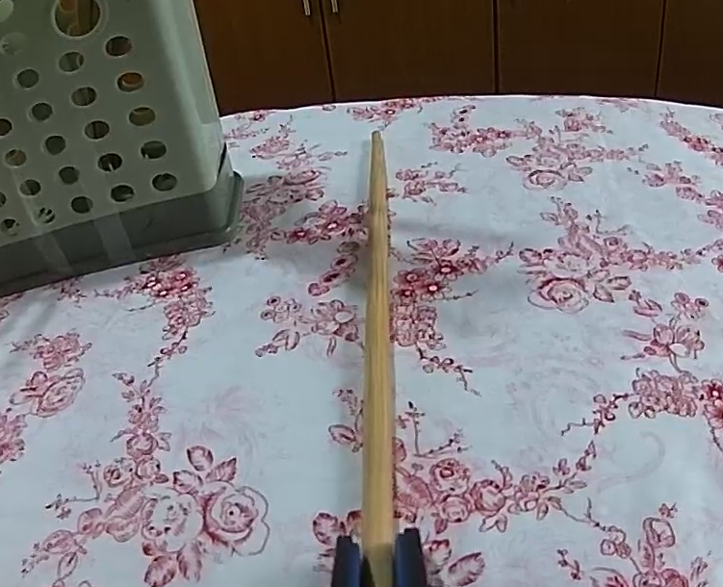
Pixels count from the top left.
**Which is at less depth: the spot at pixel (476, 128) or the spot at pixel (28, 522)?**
spot at pixel (28, 522)

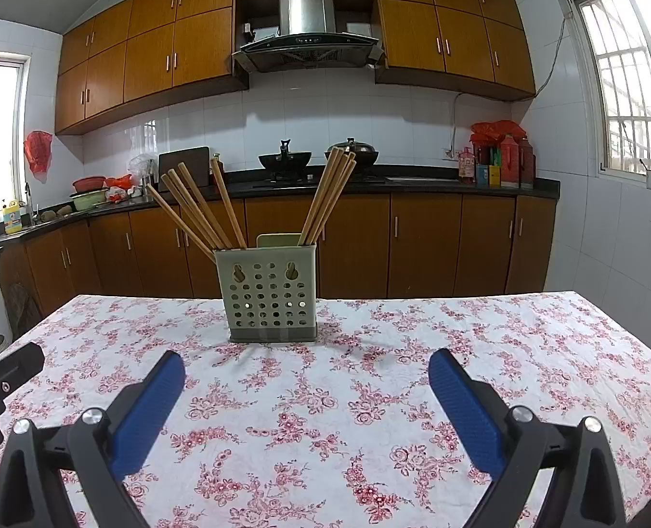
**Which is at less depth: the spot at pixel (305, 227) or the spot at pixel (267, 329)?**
spot at pixel (305, 227)

